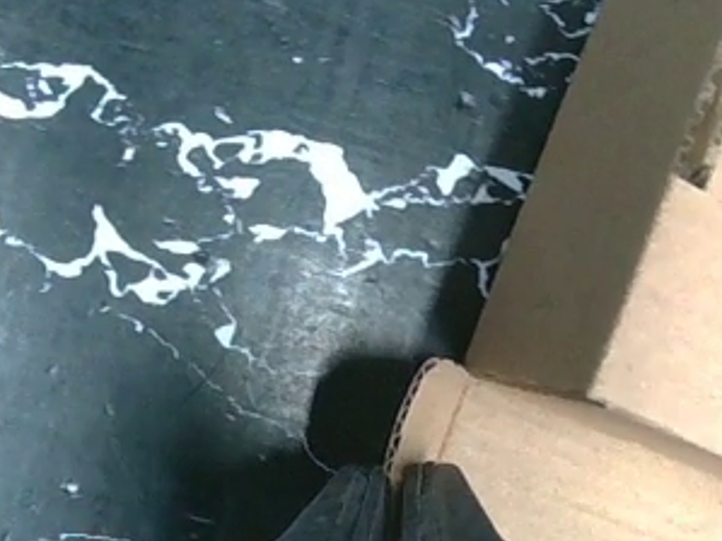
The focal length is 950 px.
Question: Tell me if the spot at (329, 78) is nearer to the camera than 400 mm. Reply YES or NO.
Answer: YES

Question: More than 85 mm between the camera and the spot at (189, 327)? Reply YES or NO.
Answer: YES

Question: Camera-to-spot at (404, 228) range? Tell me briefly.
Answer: The spot at (404, 228) is at a depth of 166 mm.

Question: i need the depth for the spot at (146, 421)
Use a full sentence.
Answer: As far as I can tell, the spot at (146, 421) is 156 mm from the camera.

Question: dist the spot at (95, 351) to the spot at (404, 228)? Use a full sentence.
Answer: The distance separating the spot at (95, 351) and the spot at (404, 228) is roughly 55 mm.

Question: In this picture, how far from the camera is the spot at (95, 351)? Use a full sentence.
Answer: The image puts the spot at (95, 351) at a depth of 155 mm.

